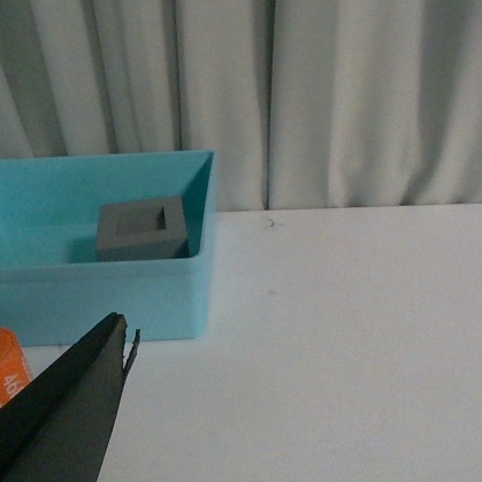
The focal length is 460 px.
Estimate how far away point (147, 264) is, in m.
0.389
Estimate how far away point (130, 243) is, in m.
0.446
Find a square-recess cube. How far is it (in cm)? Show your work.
Pixel: (138, 230)
Opposite edges: (96, 235), (185, 225)
Size in the image = √((185 - 96)² + (235 - 225)²) = 90 px
Actual size ≈ 8.9 cm
Distance = focal length · actual size / size in the image = 460 · 8.9 / 90 = 45.5 cm
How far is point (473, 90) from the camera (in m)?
0.555
